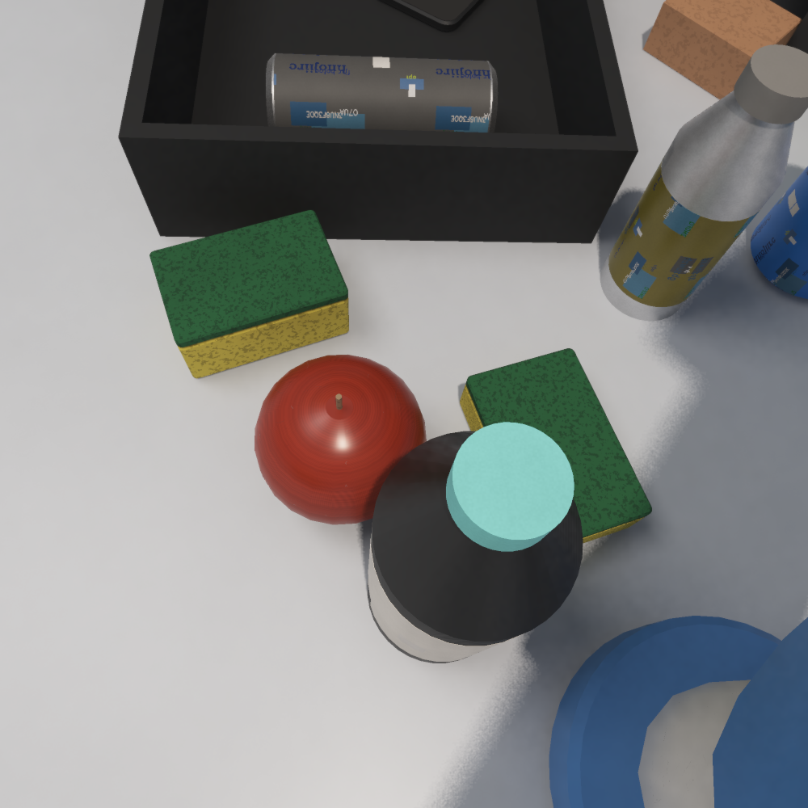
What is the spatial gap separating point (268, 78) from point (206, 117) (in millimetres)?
72

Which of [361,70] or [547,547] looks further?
[361,70]

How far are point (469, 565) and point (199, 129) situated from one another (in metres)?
0.26

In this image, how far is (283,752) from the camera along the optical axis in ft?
0.93

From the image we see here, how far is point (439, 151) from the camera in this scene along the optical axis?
0.34 metres

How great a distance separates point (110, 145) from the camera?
41.5cm

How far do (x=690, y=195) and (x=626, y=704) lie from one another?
0.22 m

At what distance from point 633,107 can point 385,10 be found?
0.628 feet

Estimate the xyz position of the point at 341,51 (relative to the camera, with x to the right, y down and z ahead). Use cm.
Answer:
(-4.4, -24.5, 45.9)

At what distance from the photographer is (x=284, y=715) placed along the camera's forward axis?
28.9 centimetres

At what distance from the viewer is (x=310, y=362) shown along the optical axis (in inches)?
11.53

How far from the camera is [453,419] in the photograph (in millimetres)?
352

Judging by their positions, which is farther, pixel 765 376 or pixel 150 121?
pixel 765 376

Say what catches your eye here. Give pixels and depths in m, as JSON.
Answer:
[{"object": "box", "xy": [717, 38], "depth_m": 0.441}, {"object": "can", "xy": [380, 93], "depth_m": 0.377}]

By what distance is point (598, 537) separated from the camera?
1.070ft

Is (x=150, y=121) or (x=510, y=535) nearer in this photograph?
(x=510, y=535)

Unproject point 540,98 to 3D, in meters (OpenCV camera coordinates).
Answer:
(0.094, -0.210, 0.452)

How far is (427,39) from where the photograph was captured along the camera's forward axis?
0.47m
